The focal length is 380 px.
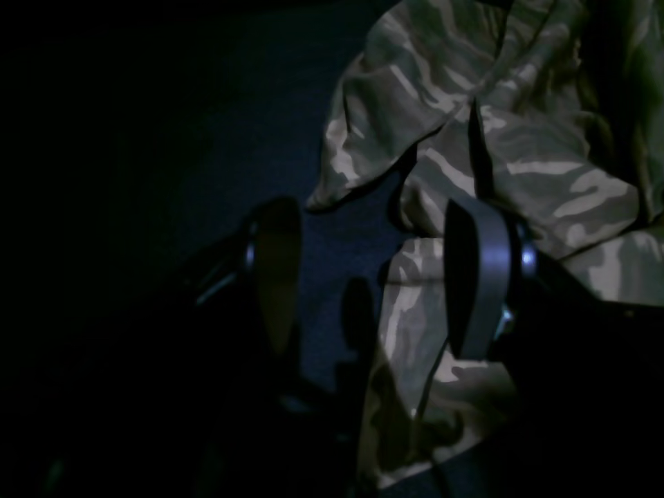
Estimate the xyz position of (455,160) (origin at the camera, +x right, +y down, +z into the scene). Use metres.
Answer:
(0.091, -0.065, 0.270)

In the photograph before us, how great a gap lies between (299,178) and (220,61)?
5.54 inches

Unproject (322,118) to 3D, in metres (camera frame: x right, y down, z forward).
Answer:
(-0.007, -0.112, 0.329)

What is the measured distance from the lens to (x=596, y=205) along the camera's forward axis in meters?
0.24

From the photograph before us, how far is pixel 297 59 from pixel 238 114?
7.4cm

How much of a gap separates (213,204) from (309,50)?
0.547 feet

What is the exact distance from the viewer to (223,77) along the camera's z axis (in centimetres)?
35.1

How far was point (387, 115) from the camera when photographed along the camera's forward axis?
0.29 m

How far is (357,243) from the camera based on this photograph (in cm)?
29.5

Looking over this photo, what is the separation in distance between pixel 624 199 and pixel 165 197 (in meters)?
0.35

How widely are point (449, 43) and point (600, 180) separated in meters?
0.17

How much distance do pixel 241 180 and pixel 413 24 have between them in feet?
0.63

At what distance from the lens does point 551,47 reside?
0.904 feet

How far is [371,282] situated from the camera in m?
0.28

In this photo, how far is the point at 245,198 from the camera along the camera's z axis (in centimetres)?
31.4

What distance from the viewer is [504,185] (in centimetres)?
24.1

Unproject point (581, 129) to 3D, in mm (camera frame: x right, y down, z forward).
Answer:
(199, -96, 278)

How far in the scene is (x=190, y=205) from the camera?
318 millimetres
